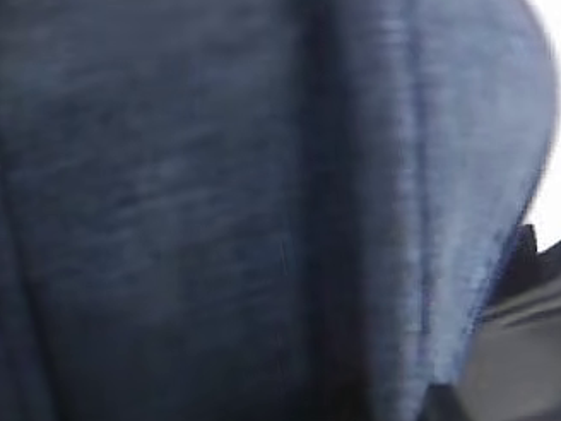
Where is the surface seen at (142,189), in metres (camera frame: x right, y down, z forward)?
(-0.019, -0.003, 0.120)

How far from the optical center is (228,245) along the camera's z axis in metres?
0.121

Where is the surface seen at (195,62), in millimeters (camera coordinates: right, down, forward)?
(-12, -21, 121)

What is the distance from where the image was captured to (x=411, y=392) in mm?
109

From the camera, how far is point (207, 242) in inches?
4.77

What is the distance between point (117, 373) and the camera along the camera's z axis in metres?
0.121

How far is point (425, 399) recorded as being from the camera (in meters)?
0.109

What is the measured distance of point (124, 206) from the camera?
12.0cm

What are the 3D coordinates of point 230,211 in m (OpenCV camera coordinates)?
(-0.007, 0.000, 0.121)

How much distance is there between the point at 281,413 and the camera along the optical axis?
12.3 centimetres

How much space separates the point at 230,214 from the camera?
12.1cm

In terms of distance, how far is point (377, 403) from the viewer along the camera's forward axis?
0.356ft
